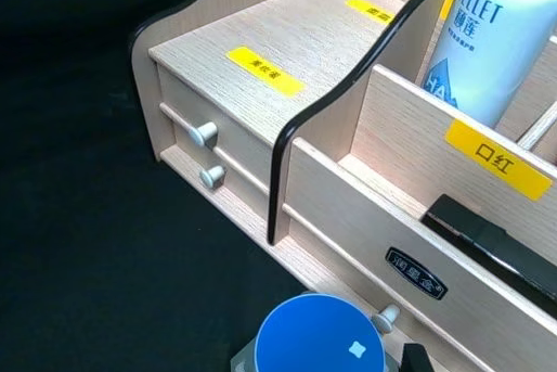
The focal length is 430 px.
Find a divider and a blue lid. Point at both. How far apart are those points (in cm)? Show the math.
Divider: pixel (548, 368), depth ≈ 16.1 cm
Blue lid: pixel (319, 349), depth ≈ 17.4 cm
Difference in the image plane ≈ 8.7 cm
Depth difference = 17.4 - 16.1 = 1.3 cm
Straight-line distance = √(difference in the image plane² + depth difference²) = √(8.7² + 1.3²) = 8.8 cm
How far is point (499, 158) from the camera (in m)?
0.189
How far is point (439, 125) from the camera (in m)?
0.201
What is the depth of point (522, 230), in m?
0.200
